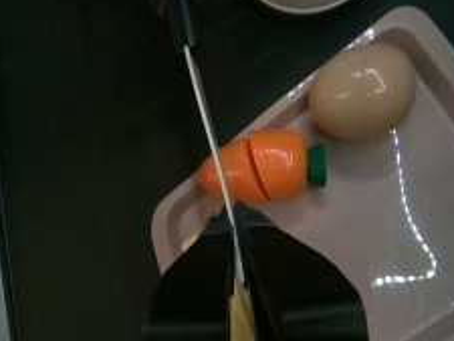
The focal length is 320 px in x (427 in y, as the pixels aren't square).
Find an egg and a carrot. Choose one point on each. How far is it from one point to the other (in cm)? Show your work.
Egg: pixel (366, 91), depth ≈ 20.0 cm
Carrot: pixel (263, 166), depth ≈ 21.8 cm
Difference in the image plane ≈ 7.2 cm
Depth difference = 21.8 - 20.0 = 1.8 cm
Total distance = √(difference in the image plane² + depth difference²) = √(7.2² + 1.8²) = 7.4 cm
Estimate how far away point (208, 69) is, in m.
0.274
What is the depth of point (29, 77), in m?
0.334
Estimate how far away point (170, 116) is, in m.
0.278
